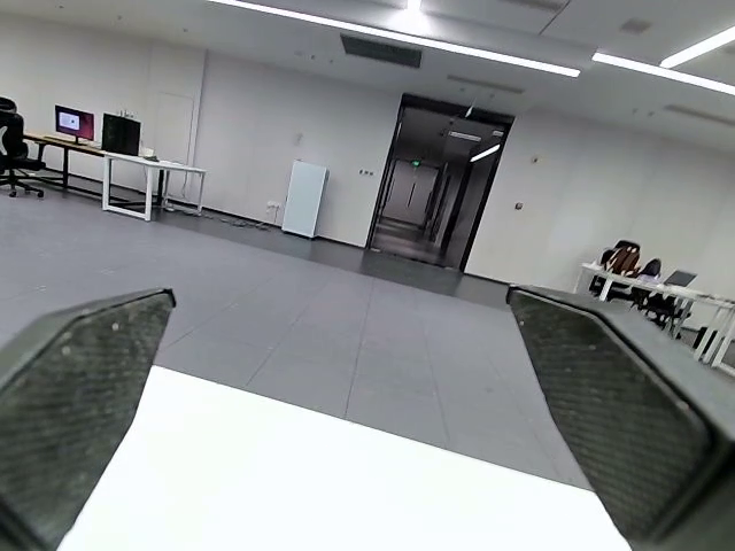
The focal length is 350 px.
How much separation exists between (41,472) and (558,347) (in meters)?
0.097

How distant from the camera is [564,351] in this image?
0.074 meters

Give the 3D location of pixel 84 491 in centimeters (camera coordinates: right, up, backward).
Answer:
(-5.2, -3.8, -6.5)

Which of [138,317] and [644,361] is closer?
[644,361]

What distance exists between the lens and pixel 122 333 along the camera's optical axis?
7.7 cm

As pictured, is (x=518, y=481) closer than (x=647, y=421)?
No

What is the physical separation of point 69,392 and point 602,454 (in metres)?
0.097

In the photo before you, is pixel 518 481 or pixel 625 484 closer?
pixel 625 484

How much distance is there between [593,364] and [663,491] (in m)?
0.022

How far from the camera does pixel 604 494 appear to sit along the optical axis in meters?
0.065

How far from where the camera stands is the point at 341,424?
434mm

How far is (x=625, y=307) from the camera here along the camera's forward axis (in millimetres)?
68

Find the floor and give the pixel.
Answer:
[323, 334]

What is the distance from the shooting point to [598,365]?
64mm

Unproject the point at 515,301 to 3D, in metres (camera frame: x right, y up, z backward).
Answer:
(0.040, -0.003, -0.092)

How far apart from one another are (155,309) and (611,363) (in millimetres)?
101

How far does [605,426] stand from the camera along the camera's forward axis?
0.063 metres

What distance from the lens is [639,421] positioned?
5.6 centimetres
